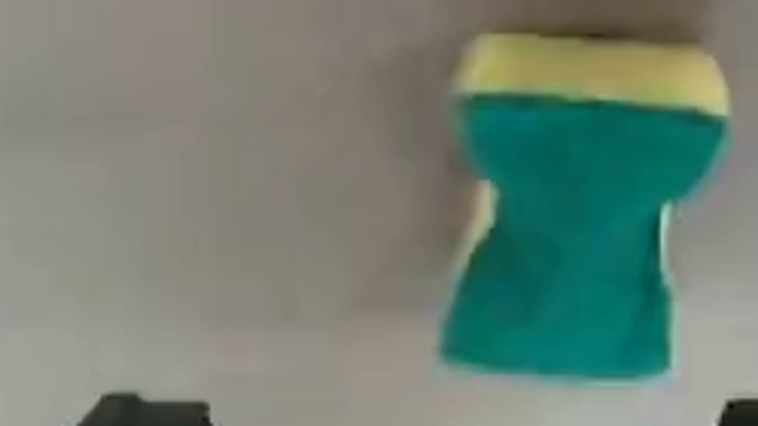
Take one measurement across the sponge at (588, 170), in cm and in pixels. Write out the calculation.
Real size ≈ 9.2 cm
Opposite edges: (574, 380), (597, 37)
Size in the image = √((597 - 574)² + (380 - 37)²) = 344 px
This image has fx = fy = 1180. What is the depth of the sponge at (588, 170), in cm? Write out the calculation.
Distance = focal length · real size / size in the image = 1180 · 9.2 / 344 = 31.6 cm
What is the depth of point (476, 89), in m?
0.288
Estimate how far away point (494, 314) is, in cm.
30.9
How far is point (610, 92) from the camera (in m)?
0.283
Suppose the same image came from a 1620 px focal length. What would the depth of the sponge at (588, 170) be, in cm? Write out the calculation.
Distance = focal length · real size / size in the image = 1620 · 9.2 / 344 = 43.3 cm
